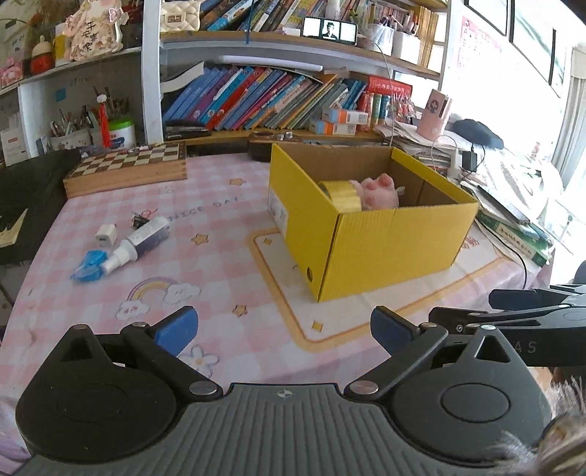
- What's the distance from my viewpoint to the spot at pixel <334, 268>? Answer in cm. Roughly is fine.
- Estimated at 27 cm.
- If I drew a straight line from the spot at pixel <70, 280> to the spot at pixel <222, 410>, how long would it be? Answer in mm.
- approx 360 mm
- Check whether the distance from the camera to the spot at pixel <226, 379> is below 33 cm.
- Yep
